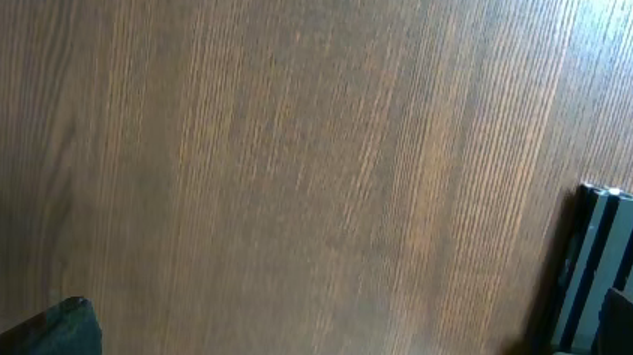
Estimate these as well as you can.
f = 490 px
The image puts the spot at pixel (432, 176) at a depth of 30.5 centimetres.
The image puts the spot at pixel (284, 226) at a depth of 32.2 centimetres.
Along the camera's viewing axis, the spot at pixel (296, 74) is 29.3 centimetres out.
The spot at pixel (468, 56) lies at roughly 28.3 centimetres from the camera.
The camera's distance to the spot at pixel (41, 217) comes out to 33.2 centimetres.
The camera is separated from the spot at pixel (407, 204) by 31.1 centimetres.
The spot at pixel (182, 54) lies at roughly 29.5 centimetres from the camera.
